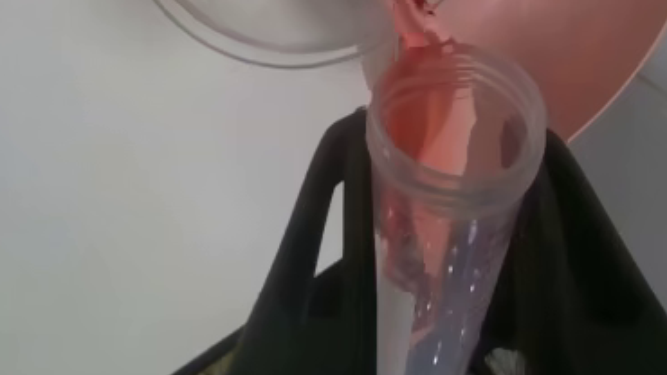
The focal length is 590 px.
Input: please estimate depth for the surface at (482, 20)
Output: Roughly 28.0 cm.
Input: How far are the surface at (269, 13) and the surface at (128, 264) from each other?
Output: Roughly 14.3 cm.
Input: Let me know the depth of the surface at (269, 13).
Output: Roughly 23.6 cm.
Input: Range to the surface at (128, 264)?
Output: Roughly 29.7 cm.
